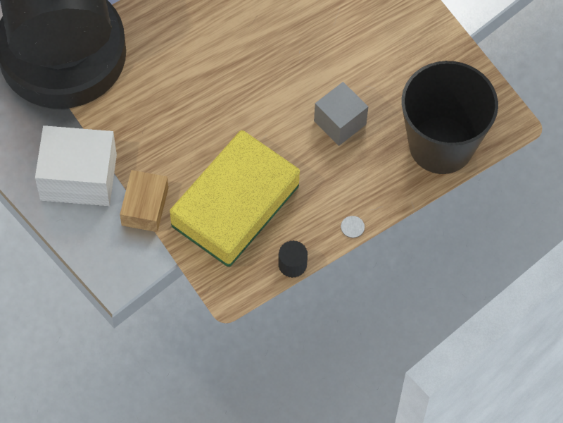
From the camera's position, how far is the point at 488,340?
41.76 inches

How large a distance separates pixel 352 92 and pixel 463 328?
0.696m

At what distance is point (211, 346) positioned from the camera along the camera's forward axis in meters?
2.347

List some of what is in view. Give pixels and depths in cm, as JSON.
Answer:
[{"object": "cap", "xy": [293, 259], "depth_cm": 167.1}, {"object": "block", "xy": [76, 166], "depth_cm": 168.4}]

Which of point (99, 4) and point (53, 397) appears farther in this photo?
point (53, 397)

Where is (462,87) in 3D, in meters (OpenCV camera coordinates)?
(0.170, -0.117, 1.718)

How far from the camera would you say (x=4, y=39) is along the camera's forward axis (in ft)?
5.760

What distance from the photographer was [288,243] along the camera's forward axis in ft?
5.506

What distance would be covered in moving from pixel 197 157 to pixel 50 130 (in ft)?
0.471

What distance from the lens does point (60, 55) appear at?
1691mm

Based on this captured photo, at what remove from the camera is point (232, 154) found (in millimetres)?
1707

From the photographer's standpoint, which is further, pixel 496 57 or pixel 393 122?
pixel 496 57

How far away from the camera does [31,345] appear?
2.344 meters

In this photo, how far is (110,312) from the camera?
167.3 centimetres

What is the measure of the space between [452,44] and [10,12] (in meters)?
0.442

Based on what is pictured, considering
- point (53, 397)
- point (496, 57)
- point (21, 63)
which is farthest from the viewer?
point (496, 57)

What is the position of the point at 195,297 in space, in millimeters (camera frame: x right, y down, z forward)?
(-112, 112, 2376)

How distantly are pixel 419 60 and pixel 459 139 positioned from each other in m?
0.096
